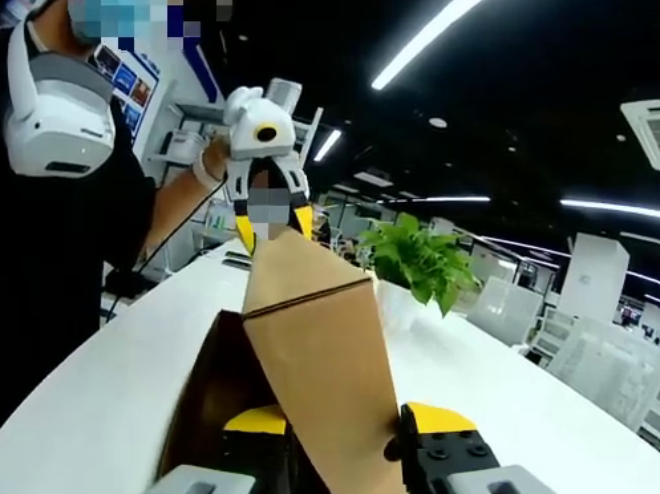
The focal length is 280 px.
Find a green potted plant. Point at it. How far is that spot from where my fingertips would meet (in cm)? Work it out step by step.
Where the fingertips would meet: at (362, 394), depth: about 12.8 cm
Green potted plant: at (416, 260), depth: about 72.3 cm
Forward = object depth - fingertip depth = 72.3 - 12.8 = 59.5 cm
Right of the fingertips: about 19.4 cm
Down from the fingertips: about -10.6 cm
Straight-line distance = sqrt(forward^2 + right^2 + down^2) = sqrt(59.5^2 + 19.4^2 + (-10.6)^2) = 63.5 cm
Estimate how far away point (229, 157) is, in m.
0.300
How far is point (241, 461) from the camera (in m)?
0.066
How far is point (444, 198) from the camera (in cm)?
493.6
